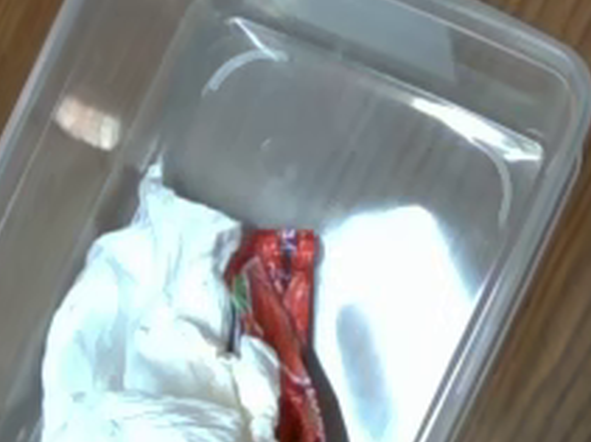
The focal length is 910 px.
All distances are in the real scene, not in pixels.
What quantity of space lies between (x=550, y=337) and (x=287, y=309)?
0.11 metres

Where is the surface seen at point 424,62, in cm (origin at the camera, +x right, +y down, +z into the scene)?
(5.3, -6.4, 37.5)

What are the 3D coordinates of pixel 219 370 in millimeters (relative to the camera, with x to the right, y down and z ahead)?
(-30, 61, 366)

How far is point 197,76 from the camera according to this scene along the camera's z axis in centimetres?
42.4

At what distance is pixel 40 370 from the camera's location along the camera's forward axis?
0.42 meters

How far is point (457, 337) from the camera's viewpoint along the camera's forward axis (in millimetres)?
384

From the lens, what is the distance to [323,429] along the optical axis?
1.188 feet

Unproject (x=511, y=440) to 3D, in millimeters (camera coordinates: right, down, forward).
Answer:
(91, 93, 374)

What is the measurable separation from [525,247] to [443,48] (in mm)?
78

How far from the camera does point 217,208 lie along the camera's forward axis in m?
0.42

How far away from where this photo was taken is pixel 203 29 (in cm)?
42.2

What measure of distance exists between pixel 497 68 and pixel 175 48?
162 millimetres

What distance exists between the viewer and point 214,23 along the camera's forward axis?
0.42 metres

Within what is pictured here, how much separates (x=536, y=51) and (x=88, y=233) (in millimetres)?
224

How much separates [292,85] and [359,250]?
0.265ft

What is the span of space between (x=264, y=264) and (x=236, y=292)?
0.02 meters

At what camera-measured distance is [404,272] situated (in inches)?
15.48

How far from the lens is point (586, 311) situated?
373 millimetres
